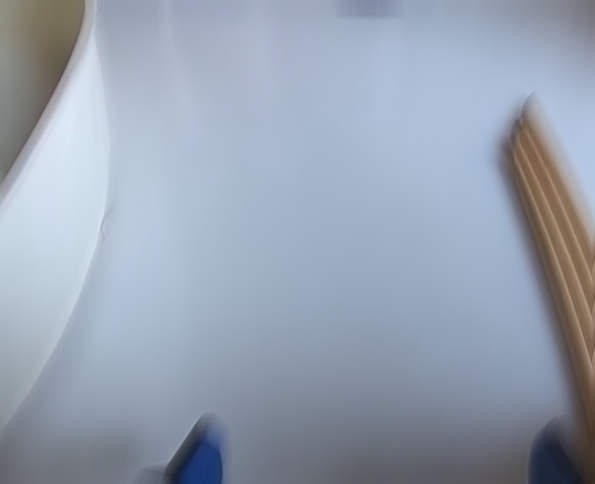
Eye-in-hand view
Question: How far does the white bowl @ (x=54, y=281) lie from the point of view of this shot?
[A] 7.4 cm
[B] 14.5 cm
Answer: B

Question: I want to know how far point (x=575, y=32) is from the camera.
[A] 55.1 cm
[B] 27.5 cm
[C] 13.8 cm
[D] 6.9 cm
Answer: B

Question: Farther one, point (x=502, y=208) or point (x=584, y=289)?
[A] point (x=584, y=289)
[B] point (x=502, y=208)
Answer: B

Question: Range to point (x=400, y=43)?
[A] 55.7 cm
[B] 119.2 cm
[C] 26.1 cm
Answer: C

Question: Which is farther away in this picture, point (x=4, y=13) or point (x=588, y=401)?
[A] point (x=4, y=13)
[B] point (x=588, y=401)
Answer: A

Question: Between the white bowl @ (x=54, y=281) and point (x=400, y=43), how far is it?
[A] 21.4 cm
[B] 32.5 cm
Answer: A

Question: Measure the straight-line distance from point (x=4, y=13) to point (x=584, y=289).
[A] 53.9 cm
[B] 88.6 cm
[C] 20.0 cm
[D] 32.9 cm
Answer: D

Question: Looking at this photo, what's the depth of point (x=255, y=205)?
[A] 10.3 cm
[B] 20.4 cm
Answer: B

